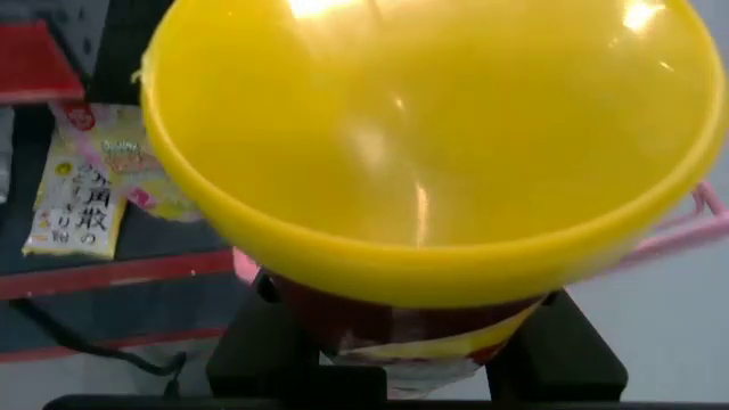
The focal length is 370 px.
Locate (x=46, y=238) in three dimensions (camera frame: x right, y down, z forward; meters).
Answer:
(-0.469, 0.046, 0.563)

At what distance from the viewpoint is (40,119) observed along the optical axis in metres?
0.659

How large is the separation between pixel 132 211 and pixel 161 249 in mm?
84

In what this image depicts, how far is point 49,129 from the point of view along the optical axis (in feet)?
2.173

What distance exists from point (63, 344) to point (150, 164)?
0.722 metres

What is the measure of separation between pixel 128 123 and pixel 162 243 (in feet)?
0.687

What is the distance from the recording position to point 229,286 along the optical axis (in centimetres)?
95.8

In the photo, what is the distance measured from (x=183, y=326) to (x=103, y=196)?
0.452m

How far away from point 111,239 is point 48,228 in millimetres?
91

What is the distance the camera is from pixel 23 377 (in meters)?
0.916

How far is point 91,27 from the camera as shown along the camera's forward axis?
218mm

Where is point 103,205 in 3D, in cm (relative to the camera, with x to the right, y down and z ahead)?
(-40.2, -0.3, 58.7)

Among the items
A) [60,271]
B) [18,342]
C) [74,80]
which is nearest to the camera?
[74,80]

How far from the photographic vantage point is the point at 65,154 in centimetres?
61.8

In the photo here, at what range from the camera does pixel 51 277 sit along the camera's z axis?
563mm

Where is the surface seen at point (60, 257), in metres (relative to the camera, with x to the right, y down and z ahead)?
(-0.449, 0.076, 0.565)

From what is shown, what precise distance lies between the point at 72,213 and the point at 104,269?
0.333 feet

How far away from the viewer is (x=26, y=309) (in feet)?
3.014

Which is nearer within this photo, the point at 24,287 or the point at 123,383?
the point at 24,287

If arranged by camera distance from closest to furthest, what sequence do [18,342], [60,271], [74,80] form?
[74,80] < [60,271] < [18,342]

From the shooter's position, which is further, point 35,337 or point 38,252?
point 35,337

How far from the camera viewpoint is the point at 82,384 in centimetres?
91.8

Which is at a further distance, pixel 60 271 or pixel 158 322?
pixel 158 322
